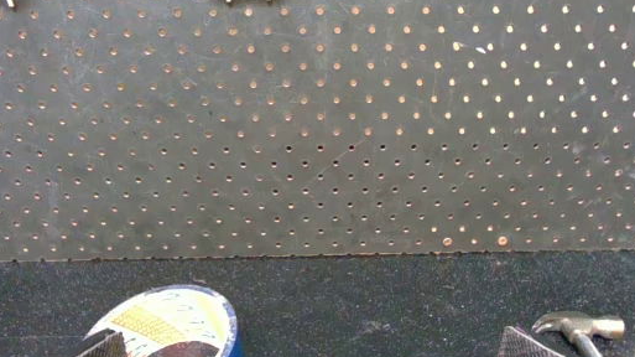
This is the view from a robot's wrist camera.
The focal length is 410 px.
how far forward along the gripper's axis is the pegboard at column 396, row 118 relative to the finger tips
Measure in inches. 9.8
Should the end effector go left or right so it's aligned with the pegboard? right
